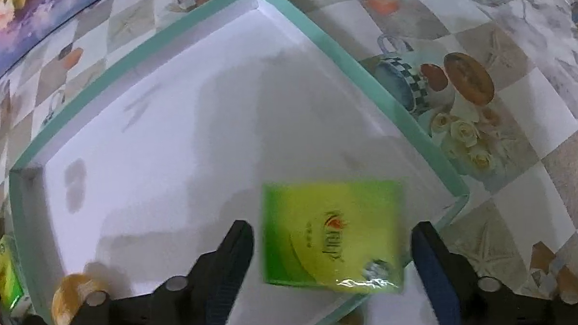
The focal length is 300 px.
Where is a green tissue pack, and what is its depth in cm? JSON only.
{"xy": [333, 236], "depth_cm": 13.5}
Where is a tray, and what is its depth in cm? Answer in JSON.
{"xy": [240, 97], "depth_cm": 20.1}
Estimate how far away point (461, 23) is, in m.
0.24
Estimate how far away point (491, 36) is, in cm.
23.9
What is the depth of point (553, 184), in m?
0.18
